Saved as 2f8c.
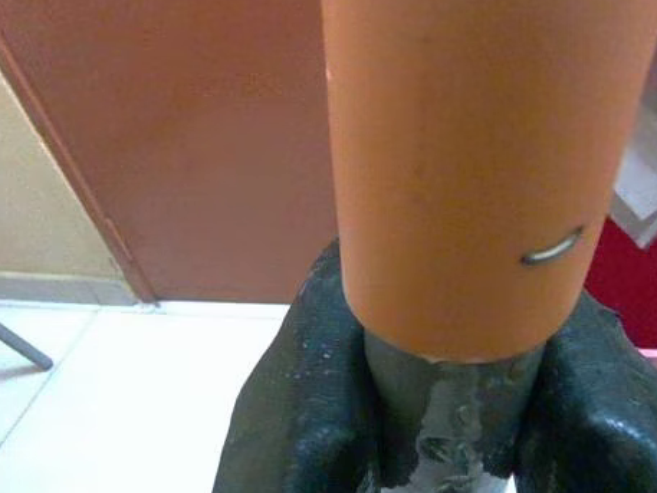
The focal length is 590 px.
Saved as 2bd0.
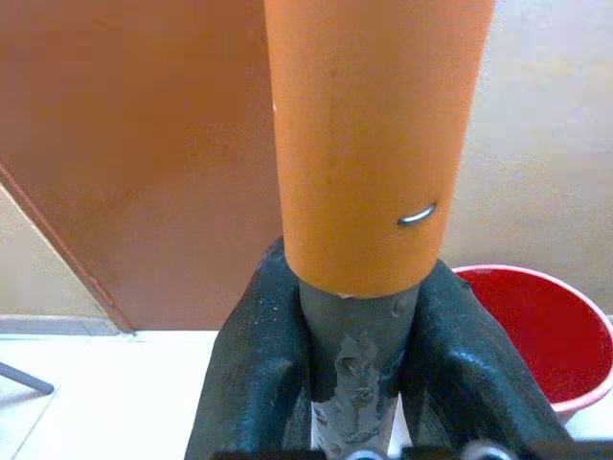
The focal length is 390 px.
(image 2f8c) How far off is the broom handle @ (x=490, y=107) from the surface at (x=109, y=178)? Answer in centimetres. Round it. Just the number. 108
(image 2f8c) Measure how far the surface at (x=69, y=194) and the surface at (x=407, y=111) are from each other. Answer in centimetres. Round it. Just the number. 116
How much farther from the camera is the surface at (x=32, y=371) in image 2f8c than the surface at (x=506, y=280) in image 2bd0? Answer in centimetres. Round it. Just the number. 50
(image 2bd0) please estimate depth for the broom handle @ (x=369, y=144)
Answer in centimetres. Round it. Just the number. 5
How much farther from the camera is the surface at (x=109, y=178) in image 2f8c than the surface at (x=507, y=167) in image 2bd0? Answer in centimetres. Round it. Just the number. 43
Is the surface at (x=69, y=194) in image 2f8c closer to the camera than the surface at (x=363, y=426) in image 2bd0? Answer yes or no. No
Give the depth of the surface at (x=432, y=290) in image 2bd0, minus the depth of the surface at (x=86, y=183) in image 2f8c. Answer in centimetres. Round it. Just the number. -100
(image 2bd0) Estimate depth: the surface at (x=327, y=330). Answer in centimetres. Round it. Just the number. 6
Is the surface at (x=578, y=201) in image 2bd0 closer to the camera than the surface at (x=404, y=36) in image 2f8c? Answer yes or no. No
